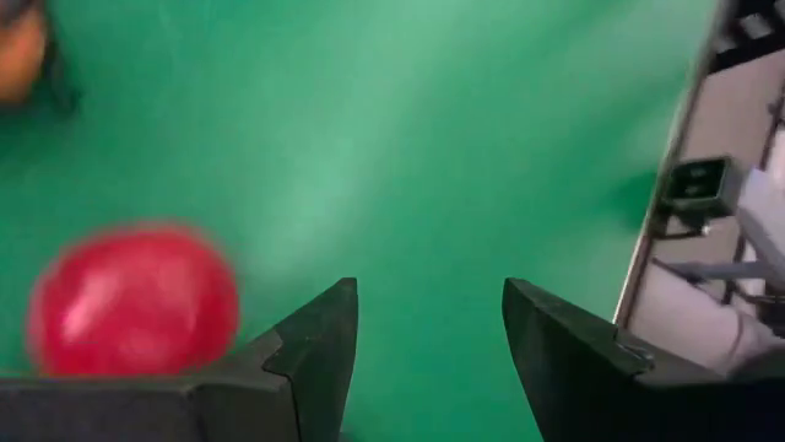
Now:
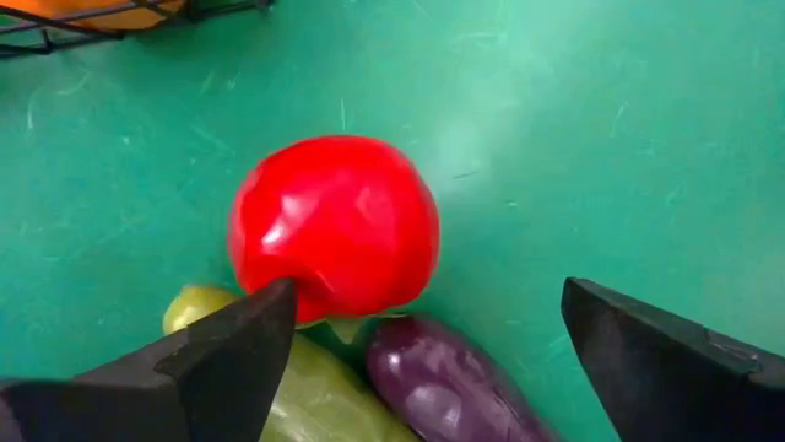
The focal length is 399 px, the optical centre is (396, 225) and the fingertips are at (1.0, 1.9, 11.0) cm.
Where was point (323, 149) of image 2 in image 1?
[125, 244]
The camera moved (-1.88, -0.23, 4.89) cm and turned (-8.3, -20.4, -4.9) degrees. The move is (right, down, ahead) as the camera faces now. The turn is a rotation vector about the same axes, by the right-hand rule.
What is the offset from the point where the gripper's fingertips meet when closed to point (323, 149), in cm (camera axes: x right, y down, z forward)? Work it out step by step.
Match in image 1: (125, 244)
Lens distortion: small, but the point shifts too little to triangulate reliably
Estimated depth ≈ 12.0 cm
Right of the camera = (x - centre x) × depth / focal length = (323 - 396) × 12.0 / 399 = -2.2 cm
Down from the camera = (y - centre y) × depth / focal length = (149 - 225) × 12.0 / 399 = -2.3 cm
Offset = (right, down, depth) - fingertips = (-2.2, -2.3, 12.0) - (1.0, 1.9, 11.0) = (-3.2, -4.2, 1.0) cm
Between the fingers? no
